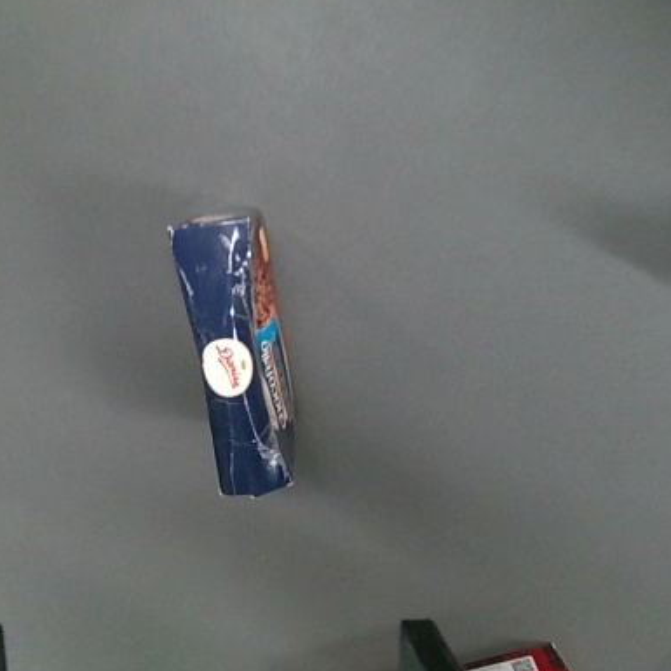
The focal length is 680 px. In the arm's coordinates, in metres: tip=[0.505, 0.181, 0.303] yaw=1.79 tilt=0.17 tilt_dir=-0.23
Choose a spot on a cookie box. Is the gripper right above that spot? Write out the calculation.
Cookie box: at (239, 352)
Going straight down, the gripper lands at: (248, 392)
Error right in the picture ≈ -0.004 m
Error up in the picture ≈ 0.021 m
Picture right, in the arm's axes = (cos(yaw), sin(yaw)) = (cos(1.79), sin(1.79)) = (-0.217, 0.976)
Picture up, in the arm's axes = (-sin(yaw), cos(yaw)) = (-0.976, -0.217)
Move = error right × picture right + error up × picture up = -0.004 × (-0.217, 0.976) + 0.021 × (-0.976, -0.217) = (-0.020, -0.008) m
New position = tip + move = (0.505, 0.181) + (-0.020, -0.008) = (0.485, 0.173) m
Distance to move = √((-0.020)² + (-0.008)²) = 0.022 m
Lined up (within 0.02 m)? 0.022 ≥ 0.02, so no
